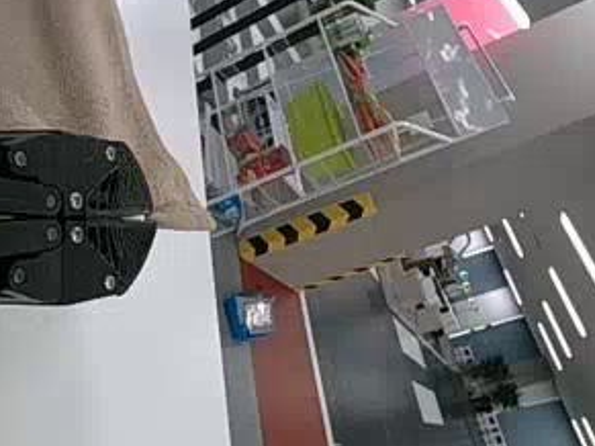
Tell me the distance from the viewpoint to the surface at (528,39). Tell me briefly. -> The camera is 7 feet from the surface at (528,39).
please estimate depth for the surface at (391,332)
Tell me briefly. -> I'd estimate 20 feet.
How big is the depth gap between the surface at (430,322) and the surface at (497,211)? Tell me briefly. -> Around 18 feet, I think.
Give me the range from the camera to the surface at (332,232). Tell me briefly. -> 8 feet or so.
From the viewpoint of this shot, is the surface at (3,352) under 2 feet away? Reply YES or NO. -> YES
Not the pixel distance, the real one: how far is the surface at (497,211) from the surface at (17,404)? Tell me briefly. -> It's about 9 feet.
